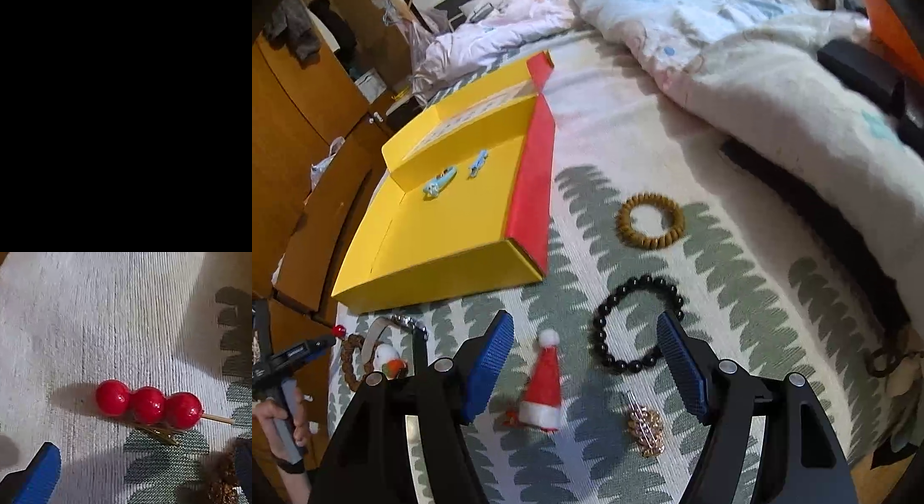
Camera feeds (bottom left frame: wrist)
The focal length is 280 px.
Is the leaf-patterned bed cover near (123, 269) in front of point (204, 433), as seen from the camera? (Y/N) N.
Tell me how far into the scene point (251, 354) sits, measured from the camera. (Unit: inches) About 6.6 inches.
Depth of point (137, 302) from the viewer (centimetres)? About 17.5 centimetres.
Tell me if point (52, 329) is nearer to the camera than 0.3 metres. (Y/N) Y.
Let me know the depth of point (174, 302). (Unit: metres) About 0.174 metres.
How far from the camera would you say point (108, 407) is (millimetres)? About 137 millimetres.
